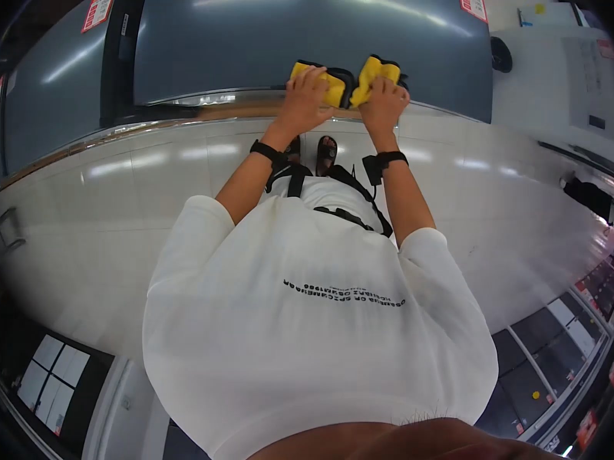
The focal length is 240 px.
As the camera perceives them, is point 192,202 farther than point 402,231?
No

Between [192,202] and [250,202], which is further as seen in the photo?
[250,202]

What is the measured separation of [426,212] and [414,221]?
0.117 feet

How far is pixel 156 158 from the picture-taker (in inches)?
49.95

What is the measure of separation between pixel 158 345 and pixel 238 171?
12.73 inches

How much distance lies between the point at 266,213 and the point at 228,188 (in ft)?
0.322

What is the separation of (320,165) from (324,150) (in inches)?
4.03

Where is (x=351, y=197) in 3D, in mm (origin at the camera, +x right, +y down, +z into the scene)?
(96, -70, 502)

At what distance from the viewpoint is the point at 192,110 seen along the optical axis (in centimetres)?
105.5

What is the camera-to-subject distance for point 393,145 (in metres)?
0.460

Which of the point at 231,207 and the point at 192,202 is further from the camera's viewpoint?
the point at 231,207

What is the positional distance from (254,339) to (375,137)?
1.485ft

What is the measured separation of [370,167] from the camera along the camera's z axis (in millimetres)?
505

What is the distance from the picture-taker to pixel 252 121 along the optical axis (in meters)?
1.322

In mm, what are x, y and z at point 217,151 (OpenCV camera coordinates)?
(-550, -482, 1316)

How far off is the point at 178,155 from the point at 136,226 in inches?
25.86

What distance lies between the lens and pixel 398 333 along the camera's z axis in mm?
203

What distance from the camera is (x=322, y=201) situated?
18.52 inches

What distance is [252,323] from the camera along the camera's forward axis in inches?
7.35

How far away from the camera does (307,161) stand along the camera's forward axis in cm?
136.1

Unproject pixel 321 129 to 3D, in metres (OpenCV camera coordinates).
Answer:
(0.086, -0.603, 1.319)
